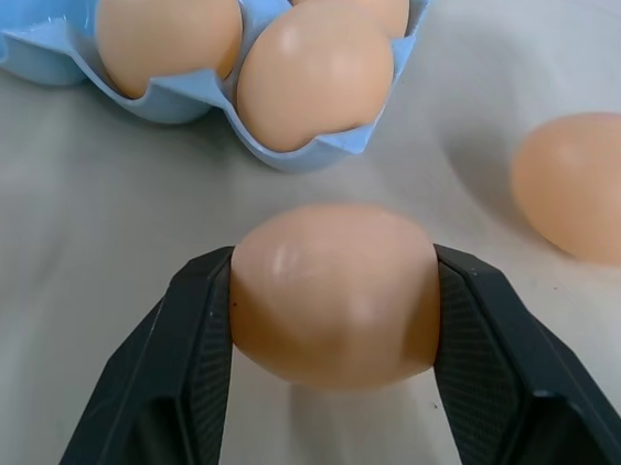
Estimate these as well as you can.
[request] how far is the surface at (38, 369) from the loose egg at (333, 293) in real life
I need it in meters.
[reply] 0.072 m.
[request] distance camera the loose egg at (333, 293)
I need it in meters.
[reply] 0.079 m.
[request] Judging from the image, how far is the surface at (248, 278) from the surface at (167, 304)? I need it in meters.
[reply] 0.018 m.
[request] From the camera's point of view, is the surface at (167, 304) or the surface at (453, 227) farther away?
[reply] The surface at (453, 227).
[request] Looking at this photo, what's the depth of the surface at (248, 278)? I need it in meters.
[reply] 0.084 m.
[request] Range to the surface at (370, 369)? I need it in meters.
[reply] 0.081 m.
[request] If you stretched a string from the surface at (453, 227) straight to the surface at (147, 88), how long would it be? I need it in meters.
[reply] 0.097 m.
